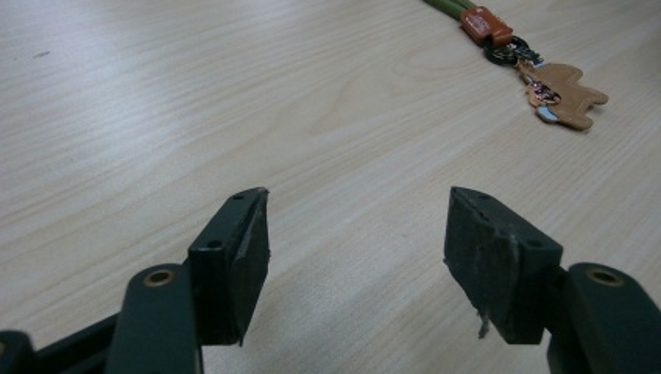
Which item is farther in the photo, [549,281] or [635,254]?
[635,254]

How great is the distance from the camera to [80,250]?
124mm

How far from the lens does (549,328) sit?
0.066 meters

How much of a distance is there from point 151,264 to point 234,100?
97mm

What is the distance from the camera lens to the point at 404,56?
0.218m

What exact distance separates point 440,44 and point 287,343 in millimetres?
212

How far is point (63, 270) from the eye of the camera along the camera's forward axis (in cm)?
11.9

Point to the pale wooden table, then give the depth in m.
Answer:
(234,100), 0.182 m

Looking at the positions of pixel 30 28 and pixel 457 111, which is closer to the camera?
pixel 457 111

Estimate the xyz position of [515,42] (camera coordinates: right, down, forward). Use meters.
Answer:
(0.121, -0.095, 0.221)

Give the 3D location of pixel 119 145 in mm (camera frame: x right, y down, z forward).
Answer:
(-99, -19, 158)

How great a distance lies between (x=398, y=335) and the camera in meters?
0.112

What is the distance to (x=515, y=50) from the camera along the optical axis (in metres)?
0.216

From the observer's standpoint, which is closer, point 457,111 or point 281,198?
point 281,198

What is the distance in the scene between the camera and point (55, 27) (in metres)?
0.218

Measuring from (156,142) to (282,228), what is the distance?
0.256ft

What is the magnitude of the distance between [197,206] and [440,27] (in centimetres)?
21.2

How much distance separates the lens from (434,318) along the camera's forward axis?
0.116 m
